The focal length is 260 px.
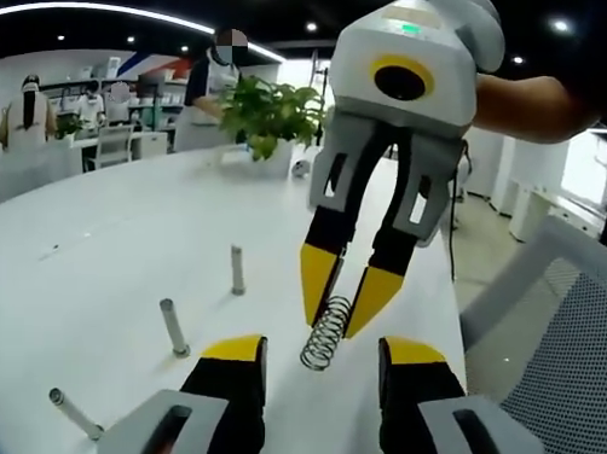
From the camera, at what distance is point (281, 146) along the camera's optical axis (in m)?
0.79

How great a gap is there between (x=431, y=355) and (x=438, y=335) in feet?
0.60

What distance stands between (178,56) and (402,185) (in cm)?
573.8

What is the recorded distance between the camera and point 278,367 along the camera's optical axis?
189 mm

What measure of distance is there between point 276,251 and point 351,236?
0.24 m

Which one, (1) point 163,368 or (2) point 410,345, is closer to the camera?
(2) point 410,345

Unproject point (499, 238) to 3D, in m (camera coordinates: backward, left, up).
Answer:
(-2.720, -2.645, -0.179)

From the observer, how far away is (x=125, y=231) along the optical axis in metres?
0.37

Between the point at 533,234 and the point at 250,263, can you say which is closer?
the point at 533,234

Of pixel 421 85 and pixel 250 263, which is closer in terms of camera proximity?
pixel 421 85

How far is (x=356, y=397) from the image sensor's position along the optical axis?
0.16 m

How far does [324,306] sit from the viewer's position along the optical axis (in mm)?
138

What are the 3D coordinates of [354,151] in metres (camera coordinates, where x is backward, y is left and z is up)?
(-0.136, -0.028, 0.042)

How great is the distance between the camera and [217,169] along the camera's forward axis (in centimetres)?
84.6

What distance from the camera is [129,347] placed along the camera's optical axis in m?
0.18

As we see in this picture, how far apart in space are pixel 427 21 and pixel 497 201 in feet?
16.90

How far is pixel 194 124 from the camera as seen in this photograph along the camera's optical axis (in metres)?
1.33
